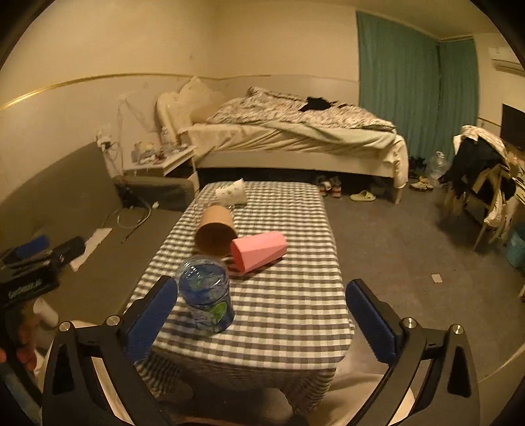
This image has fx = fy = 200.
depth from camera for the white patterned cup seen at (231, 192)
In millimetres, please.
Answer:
550 mm.
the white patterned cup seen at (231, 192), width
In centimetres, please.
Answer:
6.2 cm.
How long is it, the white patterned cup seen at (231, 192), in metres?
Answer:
0.087 m.
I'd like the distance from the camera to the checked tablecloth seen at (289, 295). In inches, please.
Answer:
13.0 in.
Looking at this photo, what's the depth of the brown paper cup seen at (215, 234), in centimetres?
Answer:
44.1 cm.
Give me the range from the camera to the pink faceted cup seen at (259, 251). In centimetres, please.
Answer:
35.7 cm.
